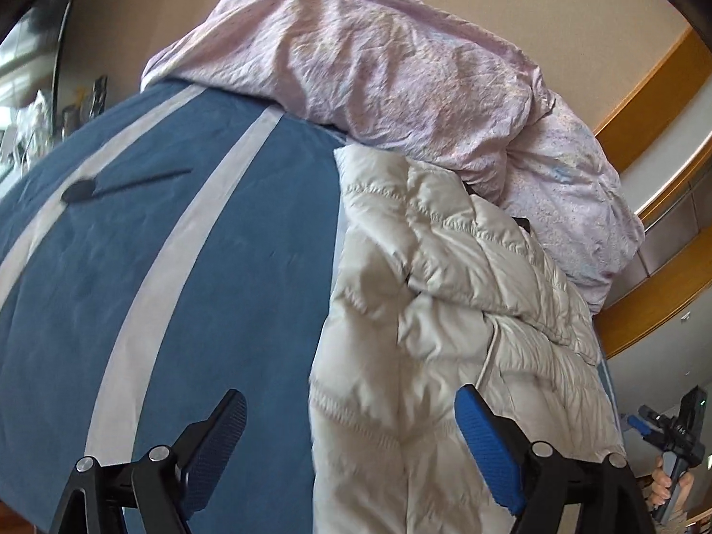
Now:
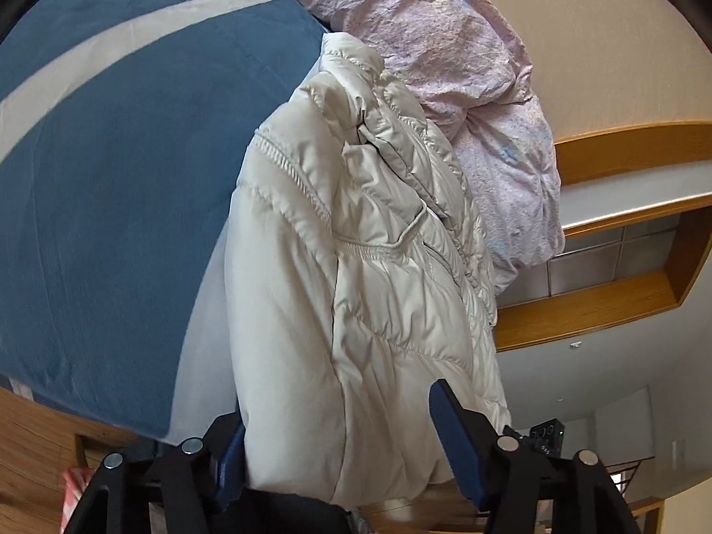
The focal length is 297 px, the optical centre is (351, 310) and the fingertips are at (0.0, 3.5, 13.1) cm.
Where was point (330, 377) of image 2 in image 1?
out of view
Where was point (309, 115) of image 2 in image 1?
[353, 343]
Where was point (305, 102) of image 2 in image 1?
[345, 324]
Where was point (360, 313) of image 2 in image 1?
[432, 508]
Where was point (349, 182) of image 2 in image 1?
[411, 368]
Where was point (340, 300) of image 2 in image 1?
[411, 513]
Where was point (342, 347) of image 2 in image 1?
out of view
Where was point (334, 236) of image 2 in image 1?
[403, 448]
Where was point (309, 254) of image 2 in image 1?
[380, 492]
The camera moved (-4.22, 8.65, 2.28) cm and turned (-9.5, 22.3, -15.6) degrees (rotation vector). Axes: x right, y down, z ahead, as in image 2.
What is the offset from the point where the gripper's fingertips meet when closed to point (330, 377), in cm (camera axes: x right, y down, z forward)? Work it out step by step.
Match in image 1: out of view, so can't triangulate
Estimated depth ≈ 10.6 cm
Right of the camera = (x − centre x) × depth ÷ focal length = (330 − 351) × 10.6 ÷ 297 = -0.7 cm
Down from the camera = (y − centre y) × depth ÷ focal length = (377 − 310) × 10.6 ÷ 297 = 2.4 cm
Offset = (right, down, depth) − fingertips = (-0.7, 2.4, 10.6) − (0.0, 3.5, 13.1) = (-0.7, -1.1, -2.5) cm
Between the fingers? maybe
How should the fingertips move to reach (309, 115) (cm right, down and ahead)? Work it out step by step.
Match in image 1: (353, 343)
Lens distortion: too large to triangulate
Estimated depth ≈ 13.9 cm
Right of the camera ≈ -2.4 cm
Down from the camera ≈ -10.9 cm
Offset = (right, down, depth) − fingertips = (-2.4, -10.9, 13.9) − (0.0, 3.5, 13.1) = (-2.4, -14.4, 0.8) cm
Between the fingers? no
